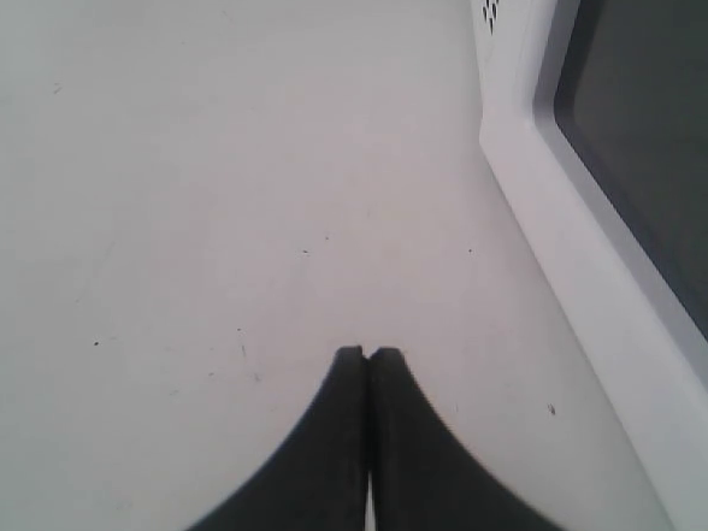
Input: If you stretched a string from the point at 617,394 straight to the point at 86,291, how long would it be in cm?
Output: ~25.2 cm
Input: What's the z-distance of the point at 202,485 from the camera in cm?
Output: ~23.7 cm
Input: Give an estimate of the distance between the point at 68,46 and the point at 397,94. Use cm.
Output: ~27.7 cm
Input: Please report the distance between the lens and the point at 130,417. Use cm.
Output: ~25.6 cm
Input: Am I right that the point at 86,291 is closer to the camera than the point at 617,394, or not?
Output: no
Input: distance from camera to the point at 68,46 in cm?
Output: ~48.4 cm
